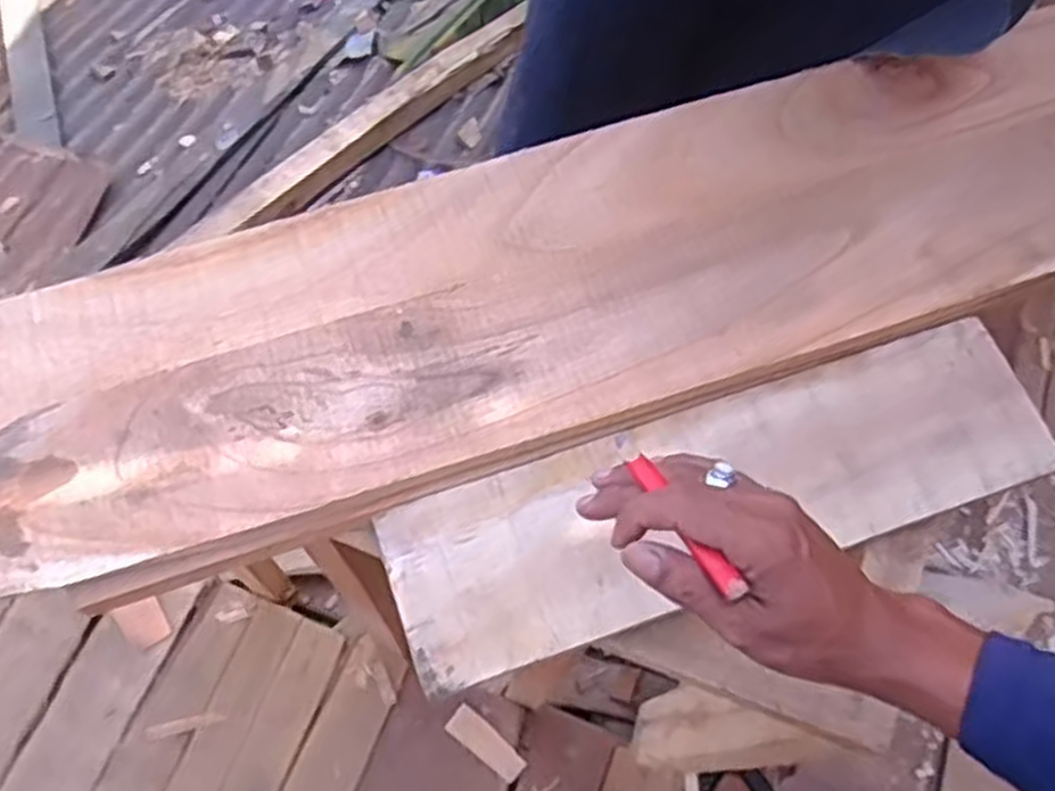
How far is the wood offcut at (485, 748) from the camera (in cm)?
125.6
